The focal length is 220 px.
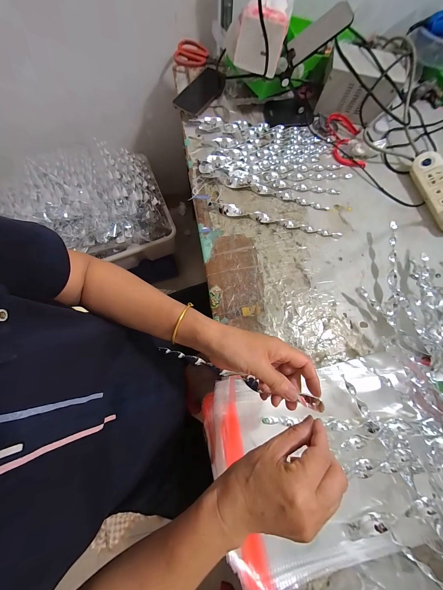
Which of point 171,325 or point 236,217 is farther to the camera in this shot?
point 236,217

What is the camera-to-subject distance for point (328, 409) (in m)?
0.378

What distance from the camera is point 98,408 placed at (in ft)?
0.863

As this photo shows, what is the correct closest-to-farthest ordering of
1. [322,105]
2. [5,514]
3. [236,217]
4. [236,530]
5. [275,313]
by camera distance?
1. [5,514]
2. [236,530]
3. [275,313]
4. [236,217]
5. [322,105]

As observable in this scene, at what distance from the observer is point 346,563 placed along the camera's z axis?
1.045 feet

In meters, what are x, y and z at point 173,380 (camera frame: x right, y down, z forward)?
(-0.084, 0.148, 0.390)

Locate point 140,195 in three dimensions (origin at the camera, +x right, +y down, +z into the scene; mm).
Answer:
(-264, -324, 729)

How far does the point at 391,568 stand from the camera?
321mm

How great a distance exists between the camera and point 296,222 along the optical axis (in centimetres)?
49.4

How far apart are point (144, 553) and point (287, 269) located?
1.489ft

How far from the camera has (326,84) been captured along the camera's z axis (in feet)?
1.657

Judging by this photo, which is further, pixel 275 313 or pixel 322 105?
pixel 322 105

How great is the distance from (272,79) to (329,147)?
0.197 m

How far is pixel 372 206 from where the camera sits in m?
0.509

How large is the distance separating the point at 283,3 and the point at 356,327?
0.607 meters

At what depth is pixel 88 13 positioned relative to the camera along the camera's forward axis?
14.27 inches

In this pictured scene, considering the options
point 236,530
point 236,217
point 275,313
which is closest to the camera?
point 236,530

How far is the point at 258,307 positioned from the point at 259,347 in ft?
0.632

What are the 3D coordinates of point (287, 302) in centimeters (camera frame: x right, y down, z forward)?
(13.2, 1.5, 44.7)

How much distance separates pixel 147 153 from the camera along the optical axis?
911 mm

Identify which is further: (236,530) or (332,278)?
(332,278)

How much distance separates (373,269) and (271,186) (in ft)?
0.929

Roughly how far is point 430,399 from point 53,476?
1.726ft
